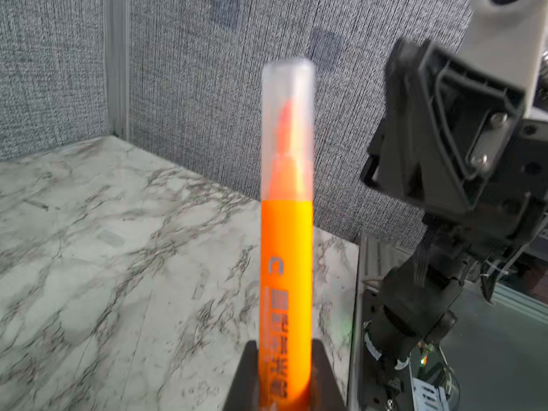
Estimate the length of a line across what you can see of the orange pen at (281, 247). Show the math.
Physical size ≈ 1.4 cm
Endpoints: (260, 247), (313, 248)
Apparent size = sqrt((313 - 260)^2 + (248 - 247)^2) = 53 px
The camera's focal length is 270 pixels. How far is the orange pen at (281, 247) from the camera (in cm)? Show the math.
Depth = focal length * physical size / apparent size = 270 * 1.4 / 53 = 7.1 cm
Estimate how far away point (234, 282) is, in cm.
43.3
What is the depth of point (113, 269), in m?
0.390
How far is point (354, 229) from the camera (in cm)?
70.4
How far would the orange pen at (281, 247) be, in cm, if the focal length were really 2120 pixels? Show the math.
Depth = focal length * physical size / apparent size = 2120 * 1.4 / 53 = 56.0 cm
